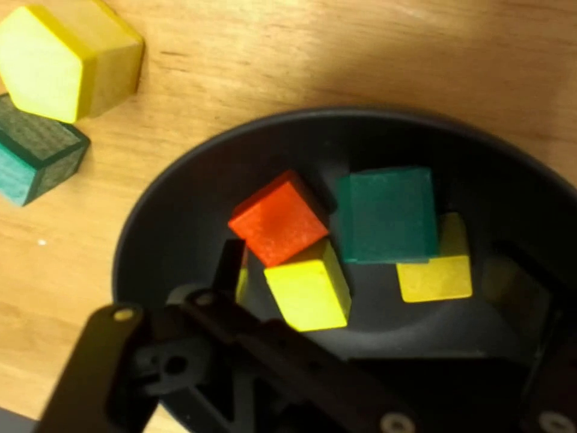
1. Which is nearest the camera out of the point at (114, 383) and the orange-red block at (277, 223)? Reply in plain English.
The point at (114, 383) is closer to the camera.
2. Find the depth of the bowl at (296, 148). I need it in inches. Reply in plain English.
The depth is 6.6 inches.
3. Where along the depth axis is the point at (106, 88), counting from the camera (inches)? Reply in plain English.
Somewhere near 6.8 inches.
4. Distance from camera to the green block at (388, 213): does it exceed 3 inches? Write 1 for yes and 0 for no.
1
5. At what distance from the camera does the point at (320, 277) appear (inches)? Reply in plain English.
I'd estimate 6.9 inches.
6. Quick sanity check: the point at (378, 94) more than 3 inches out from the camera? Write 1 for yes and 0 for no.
1
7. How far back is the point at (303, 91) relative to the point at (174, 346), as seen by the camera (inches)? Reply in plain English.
2.6 inches behind.
